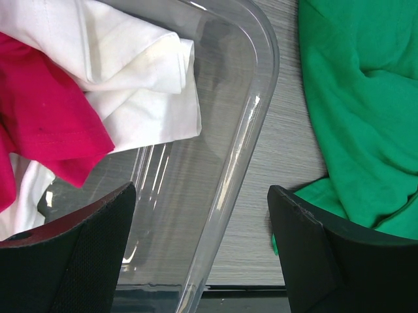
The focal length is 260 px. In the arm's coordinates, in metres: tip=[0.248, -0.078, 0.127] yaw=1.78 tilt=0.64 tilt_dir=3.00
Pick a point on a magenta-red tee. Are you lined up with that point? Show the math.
Magenta-red tee: pixel (46, 124)
Going straight down, the gripper lands at: (176, 145)
Gap right in the image ≈ -0.101 m
Gap up in the image ≈ 0.031 m
Image right, in the arm's axes = (cos(yaw), sin(yaw)) = (cos(1.78), sin(1.78)) = (-0.208, 0.978)
Image up, in the arm's axes = (-sin(yaw), cos(yaw)) = (-0.978, -0.208)
Move = gap right * image right + gap up * image up = -0.101 * (-0.208, 0.978) + 0.031 * (-0.978, -0.208) = (-0.009, -0.105) m
Goal = tip + move = (0.248, -0.078) + (-0.009, -0.105) = (0.239, -0.183) m
Length of the move = sqrt((-0.009)^2 + (-0.105)^2) = 0.105 m
Lined up (within 0.02 m)? 0.105 >= 0.02, so no
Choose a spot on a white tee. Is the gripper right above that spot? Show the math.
White tee: pixel (143, 85)
Going straight down, the gripper lands at: (176, 145)
Gap right in the image ≈ -0.029 m
Gap up in the image ≈ 0.058 m
Image right, in the arm's axes = (cos(yaw), sin(yaw)) = (cos(1.78), sin(1.78)) = (-0.208, 0.978)
Image up, in the arm's axes = (-sin(yaw), cos(yaw)) = (-0.978, -0.208)
Move = gap right * image right + gap up * image up = -0.029 * (-0.208, 0.978) + 0.058 * (-0.978, -0.208) = (-0.051, -0.040) m
Goal = tip + move = (0.248, -0.078) + (-0.051, -0.040) = (0.197, -0.118) m
Length of the move = sqrt((-0.051)^2 + (-0.040)^2) = 0.065 m
Lined up (within 0.02 m)? 0.065 >= 0.02, so no
